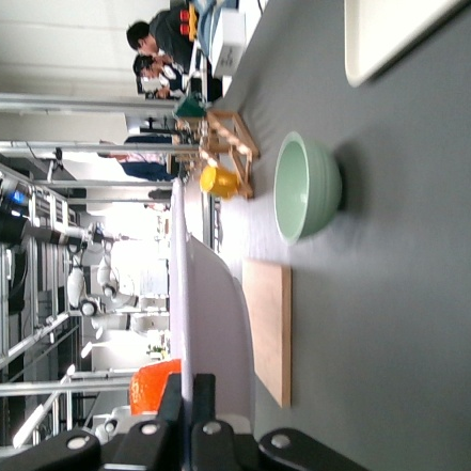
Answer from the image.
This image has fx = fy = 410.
the yellow cup at (220, 182) distance to camera:
96 centimeters.
true width of the yellow cup at (220, 182):
6 centimeters.
measured distance the yellow cup at (220, 182) to the wooden cutting board at (265, 278):
28 centimeters.
lens-to-wooden cutting board at (265, 278) distance:
80 centimeters.
